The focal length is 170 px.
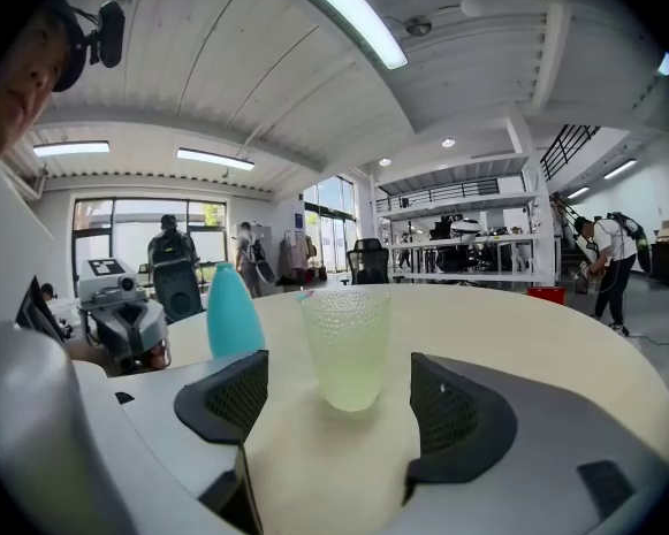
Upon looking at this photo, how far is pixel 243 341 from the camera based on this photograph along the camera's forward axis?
20.0 centimetres

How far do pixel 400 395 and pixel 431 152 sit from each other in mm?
8068

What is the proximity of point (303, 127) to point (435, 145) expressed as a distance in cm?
605.5

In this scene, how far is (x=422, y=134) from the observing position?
82.03 inches

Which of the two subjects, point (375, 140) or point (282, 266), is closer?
point (375, 140)

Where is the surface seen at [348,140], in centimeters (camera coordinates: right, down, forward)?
(22.9, -214.9, 256.3)

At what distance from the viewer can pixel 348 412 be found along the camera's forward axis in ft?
0.397

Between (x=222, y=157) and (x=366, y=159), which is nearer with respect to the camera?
(x=222, y=157)

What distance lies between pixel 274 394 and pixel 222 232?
4.736 meters

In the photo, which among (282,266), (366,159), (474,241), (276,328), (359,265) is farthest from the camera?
(282,266)

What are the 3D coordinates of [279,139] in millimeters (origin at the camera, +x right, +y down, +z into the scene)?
(-893, -2067, 2374)

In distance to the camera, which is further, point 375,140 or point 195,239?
point 195,239

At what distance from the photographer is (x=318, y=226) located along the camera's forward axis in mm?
5995

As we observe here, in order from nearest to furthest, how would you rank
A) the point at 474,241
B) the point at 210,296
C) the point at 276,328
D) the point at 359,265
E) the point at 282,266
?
the point at 210,296
the point at 276,328
the point at 474,241
the point at 359,265
the point at 282,266

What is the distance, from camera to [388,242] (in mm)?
2246

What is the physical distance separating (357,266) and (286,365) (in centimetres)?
188.4

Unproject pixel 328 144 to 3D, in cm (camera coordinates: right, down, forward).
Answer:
(-10.4, -214.4, 265.5)

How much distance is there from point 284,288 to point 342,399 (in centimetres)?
472.9

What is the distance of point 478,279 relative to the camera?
1504 millimetres

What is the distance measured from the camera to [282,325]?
36.2 centimetres

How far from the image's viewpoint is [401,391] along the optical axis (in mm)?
138

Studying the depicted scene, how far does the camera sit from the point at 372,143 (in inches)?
100.97

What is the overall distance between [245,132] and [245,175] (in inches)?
57.97
